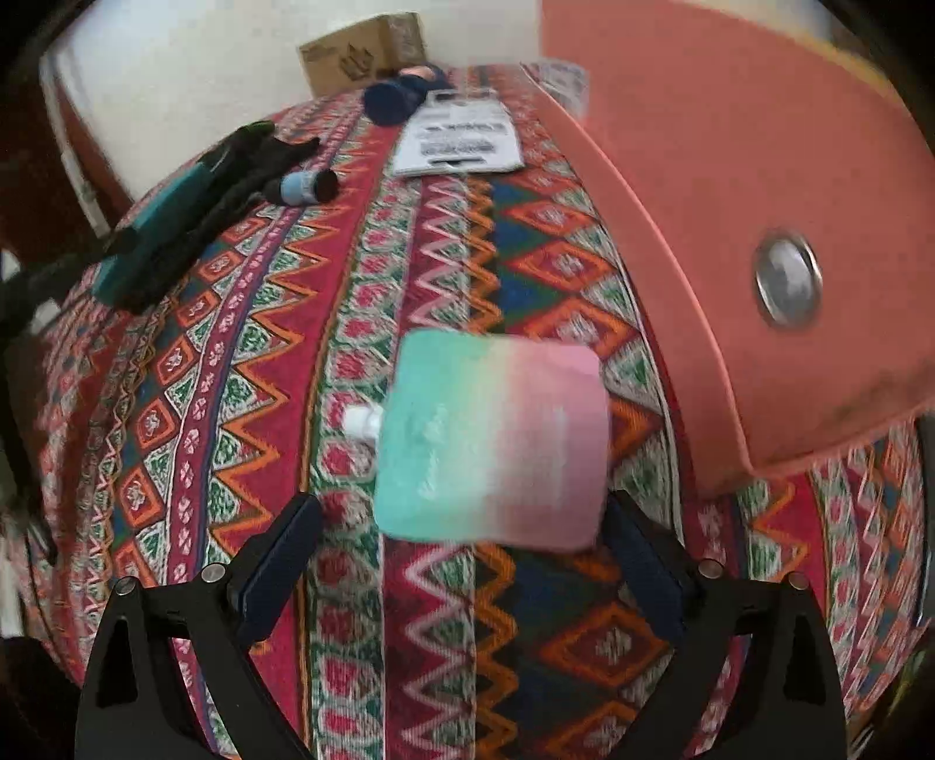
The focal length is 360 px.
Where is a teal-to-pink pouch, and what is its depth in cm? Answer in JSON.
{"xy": [491, 438], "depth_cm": 11.1}
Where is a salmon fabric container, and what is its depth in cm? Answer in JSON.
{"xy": [731, 245], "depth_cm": 7.5}
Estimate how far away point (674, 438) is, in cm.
11.5
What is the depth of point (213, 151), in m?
0.29
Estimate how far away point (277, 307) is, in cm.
16.7
